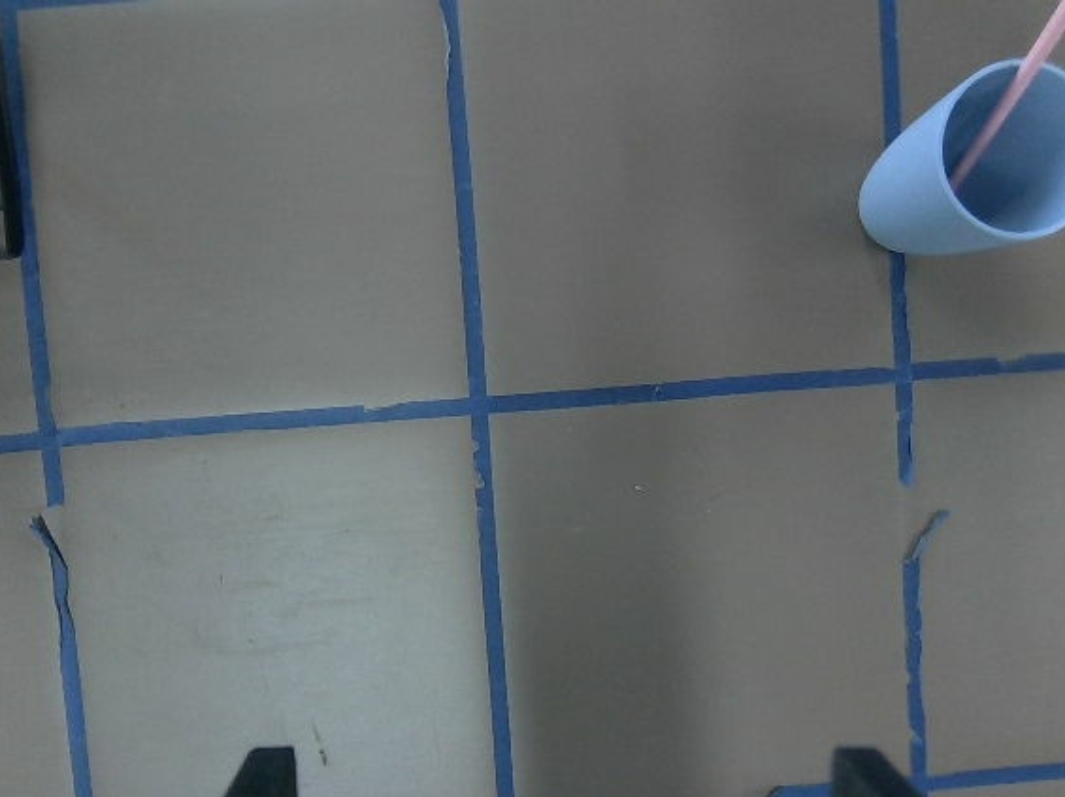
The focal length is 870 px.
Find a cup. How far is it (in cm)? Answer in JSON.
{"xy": [975, 172], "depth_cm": 46.4}
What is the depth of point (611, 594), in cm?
49.9
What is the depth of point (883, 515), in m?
0.50
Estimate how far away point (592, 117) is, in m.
0.48
